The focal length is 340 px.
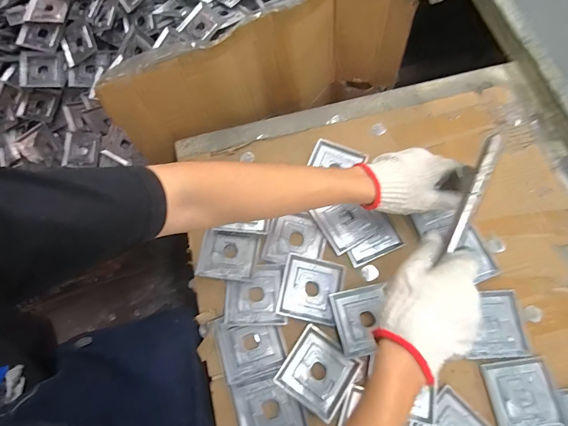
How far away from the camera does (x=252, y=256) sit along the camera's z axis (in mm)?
521

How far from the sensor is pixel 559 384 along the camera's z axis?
0.452m

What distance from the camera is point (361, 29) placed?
2.014ft

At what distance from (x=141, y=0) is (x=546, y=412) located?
1.047 metres

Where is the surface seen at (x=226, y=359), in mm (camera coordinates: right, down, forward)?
(-81, 207, 475)

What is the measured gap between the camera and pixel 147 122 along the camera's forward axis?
2.023ft

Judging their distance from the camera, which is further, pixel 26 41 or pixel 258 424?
pixel 26 41

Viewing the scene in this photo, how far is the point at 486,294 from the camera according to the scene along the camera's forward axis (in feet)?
1.616

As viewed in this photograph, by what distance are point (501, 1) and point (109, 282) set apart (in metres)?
1.205

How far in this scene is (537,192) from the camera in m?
0.549

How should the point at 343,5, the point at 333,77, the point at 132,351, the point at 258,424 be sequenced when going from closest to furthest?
the point at 258,424
the point at 132,351
the point at 343,5
the point at 333,77

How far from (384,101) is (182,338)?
1.758 feet

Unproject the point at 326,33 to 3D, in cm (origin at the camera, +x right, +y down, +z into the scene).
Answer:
(7.7, -32.8, 61.4)

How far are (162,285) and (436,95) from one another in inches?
40.70

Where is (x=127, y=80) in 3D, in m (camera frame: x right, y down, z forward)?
(-0.244, -0.207, 0.526)

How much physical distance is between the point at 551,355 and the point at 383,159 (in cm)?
35.5

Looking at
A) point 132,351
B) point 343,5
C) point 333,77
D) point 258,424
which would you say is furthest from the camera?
point 333,77

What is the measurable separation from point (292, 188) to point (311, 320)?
0.209 metres

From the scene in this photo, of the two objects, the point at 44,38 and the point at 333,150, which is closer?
the point at 333,150

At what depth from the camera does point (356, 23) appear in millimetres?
602

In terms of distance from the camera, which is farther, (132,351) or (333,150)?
(333,150)

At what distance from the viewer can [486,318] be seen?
48.3 centimetres

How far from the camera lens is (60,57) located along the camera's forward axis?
2.590 ft
